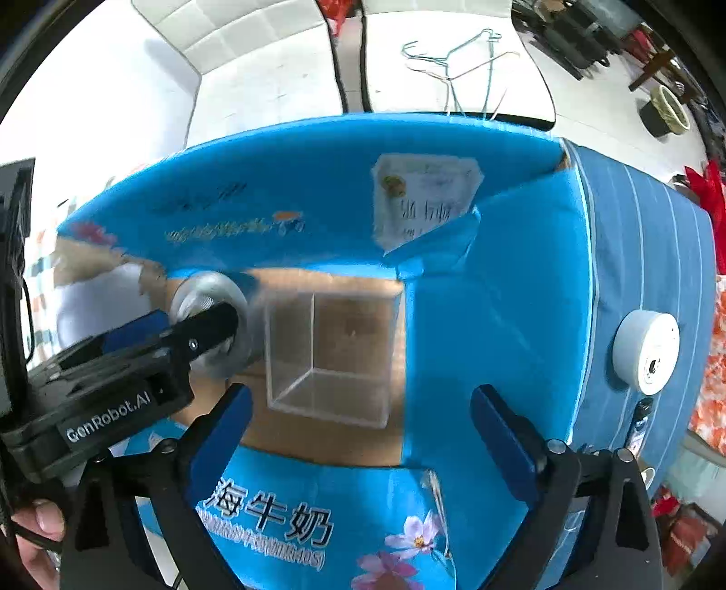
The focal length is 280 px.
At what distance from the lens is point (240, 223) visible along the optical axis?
13.0 centimetres

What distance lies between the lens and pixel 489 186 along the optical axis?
0.284 feet

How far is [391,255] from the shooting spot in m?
0.156

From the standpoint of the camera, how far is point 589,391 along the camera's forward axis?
0.163 meters

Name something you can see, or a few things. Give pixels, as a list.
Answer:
- clear cube (334, 352)

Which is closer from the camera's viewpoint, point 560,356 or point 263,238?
point 560,356

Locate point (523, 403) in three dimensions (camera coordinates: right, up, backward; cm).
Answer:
(6.2, -3.6, -8.9)

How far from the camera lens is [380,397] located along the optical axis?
18.0cm

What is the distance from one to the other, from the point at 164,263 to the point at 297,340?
13.5 centimetres

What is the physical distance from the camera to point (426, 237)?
12.9 cm

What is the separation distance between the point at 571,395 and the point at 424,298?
0.100m

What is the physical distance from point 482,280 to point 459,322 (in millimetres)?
27

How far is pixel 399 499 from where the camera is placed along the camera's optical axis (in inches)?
6.59

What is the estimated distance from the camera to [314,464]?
0.202 metres

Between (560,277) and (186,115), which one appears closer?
(560,277)

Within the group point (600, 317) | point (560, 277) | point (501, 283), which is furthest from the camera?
point (600, 317)

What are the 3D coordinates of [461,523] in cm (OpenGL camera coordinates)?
(5.8, -12.3, -11.7)

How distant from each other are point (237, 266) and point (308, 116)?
464 mm
